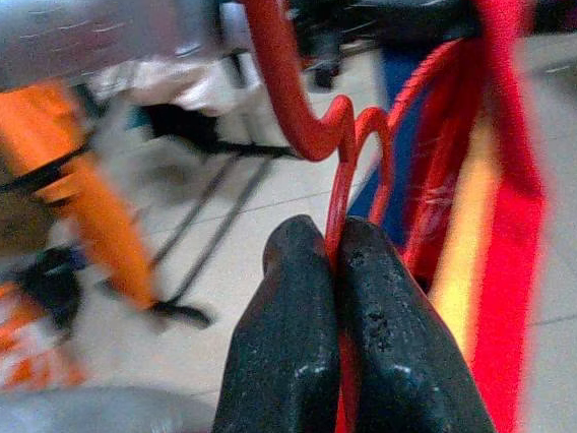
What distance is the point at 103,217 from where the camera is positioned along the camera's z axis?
0.886 metres

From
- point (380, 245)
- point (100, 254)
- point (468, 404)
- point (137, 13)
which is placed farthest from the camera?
point (100, 254)

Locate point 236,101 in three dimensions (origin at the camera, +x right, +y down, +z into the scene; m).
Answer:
(-0.125, -0.277, 0.972)

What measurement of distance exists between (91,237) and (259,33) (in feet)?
3.087

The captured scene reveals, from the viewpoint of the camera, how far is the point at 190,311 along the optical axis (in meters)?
1.021

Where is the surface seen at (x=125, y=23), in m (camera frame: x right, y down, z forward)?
(-0.087, -0.103, 0.216)

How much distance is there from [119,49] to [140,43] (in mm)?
12

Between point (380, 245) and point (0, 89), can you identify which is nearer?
point (380, 245)

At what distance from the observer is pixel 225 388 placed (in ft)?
0.221

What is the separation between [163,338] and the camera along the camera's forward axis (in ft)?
3.341

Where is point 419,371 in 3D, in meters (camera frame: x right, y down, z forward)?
(0.017, 0.020, 0.054)

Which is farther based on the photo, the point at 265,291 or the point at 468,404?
the point at 265,291

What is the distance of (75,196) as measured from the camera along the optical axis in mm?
842

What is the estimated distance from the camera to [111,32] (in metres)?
0.217

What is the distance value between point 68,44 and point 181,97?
72.2 centimetres

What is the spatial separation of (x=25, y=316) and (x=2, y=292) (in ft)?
0.233

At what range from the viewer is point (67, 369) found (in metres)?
0.994

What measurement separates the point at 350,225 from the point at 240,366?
0.107ft

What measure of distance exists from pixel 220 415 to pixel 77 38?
0.720ft

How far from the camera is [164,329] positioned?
1.038 meters

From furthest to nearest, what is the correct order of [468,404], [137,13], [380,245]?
[137,13], [380,245], [468,404]

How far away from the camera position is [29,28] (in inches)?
8.11

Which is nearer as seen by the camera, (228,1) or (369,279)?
(369,279)
